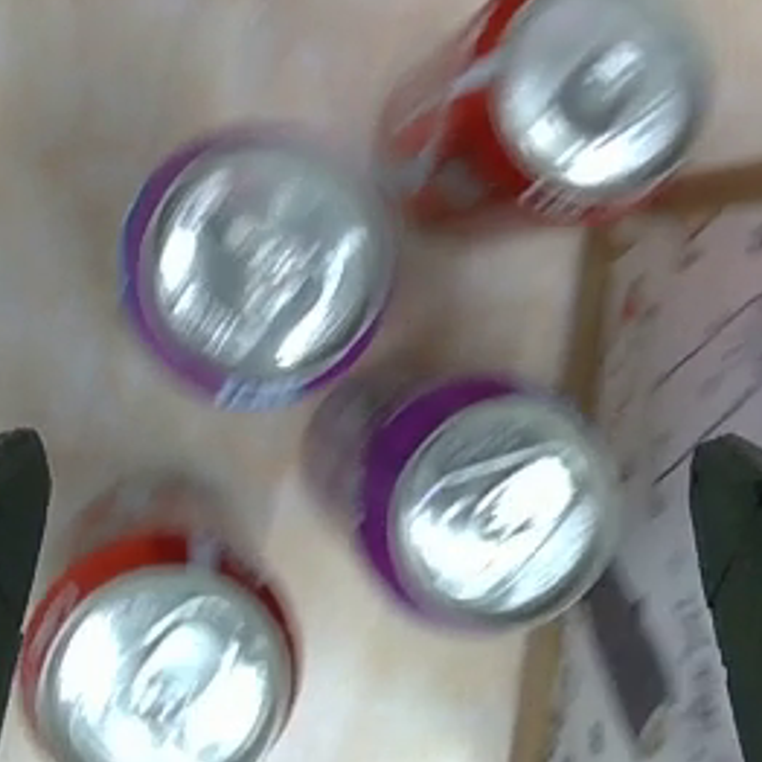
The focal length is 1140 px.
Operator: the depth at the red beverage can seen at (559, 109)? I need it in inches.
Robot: 10.6
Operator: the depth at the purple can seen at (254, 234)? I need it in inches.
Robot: 10.1
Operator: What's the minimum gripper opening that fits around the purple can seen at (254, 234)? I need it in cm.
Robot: 6.3
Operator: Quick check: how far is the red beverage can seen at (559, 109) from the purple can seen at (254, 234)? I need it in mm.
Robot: 78
